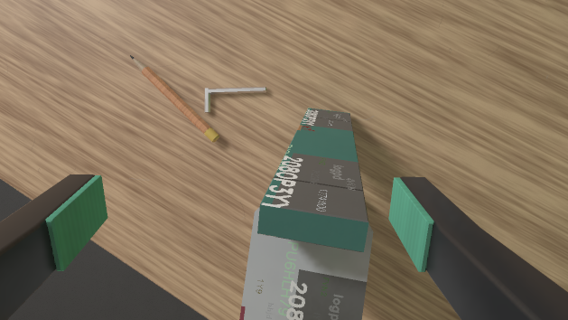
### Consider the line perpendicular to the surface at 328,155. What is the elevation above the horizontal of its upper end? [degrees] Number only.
16

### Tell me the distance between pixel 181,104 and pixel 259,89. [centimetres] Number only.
8.0

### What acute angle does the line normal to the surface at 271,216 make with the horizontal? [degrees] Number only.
74

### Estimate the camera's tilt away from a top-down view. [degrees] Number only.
7

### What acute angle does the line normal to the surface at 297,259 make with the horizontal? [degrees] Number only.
90

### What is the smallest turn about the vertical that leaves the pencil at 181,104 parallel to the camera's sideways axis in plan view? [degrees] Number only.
43

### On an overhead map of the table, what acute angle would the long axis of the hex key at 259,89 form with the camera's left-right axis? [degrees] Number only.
1

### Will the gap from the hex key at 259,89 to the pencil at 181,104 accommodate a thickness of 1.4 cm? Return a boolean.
false

